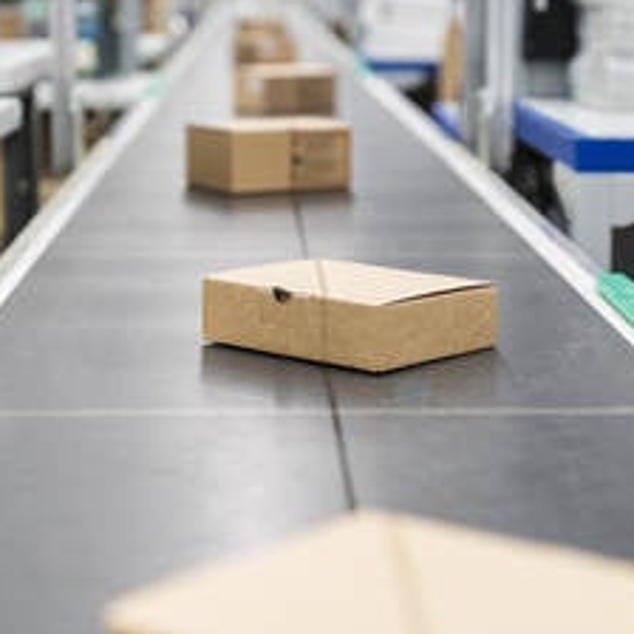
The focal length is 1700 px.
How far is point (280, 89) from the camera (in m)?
3.49
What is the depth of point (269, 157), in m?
2.59
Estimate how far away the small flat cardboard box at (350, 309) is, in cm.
146.7
